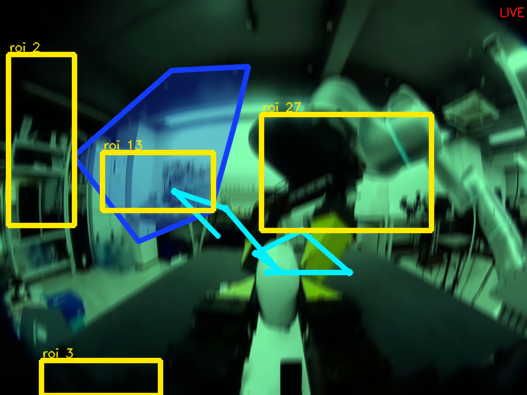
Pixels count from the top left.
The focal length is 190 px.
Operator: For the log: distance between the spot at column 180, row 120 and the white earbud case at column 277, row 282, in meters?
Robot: 3.64 m
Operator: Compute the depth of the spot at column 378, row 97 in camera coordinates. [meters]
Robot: 2.61 m
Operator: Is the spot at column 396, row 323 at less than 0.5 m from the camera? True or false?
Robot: true
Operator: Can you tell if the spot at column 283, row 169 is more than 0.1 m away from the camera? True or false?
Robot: true
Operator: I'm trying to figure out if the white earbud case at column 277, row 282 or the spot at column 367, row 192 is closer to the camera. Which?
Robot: the white earbud case at column 277, row 282
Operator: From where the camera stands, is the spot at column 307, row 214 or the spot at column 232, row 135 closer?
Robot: the spot at column 307, row 214
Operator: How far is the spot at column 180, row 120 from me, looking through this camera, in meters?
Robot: 3.03 m
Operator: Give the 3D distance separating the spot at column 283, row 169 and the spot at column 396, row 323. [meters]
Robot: 0.30 m
